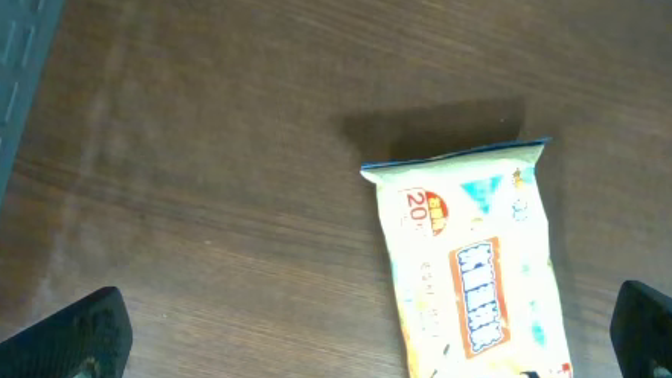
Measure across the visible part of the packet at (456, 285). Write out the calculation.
Actual span ≈ 11.8 cm
Edge pixels: (397, 294), (552, 272)
Span in the image = sqrt((552 - 397)^2 + (294 - 272)^2) = 157 px
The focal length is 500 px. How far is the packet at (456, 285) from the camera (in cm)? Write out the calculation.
Depth = focal length * actual span / span in the image = 500 * 11.8 / 157 = 37.6 cm
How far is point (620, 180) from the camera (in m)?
0.398
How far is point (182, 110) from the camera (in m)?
0.366
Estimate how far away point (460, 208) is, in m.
0.347
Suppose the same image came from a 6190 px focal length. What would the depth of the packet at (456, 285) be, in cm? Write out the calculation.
Depth = focal length * actual span / span in the image = 6190 * 11.8 / 157 = 465.2 cm
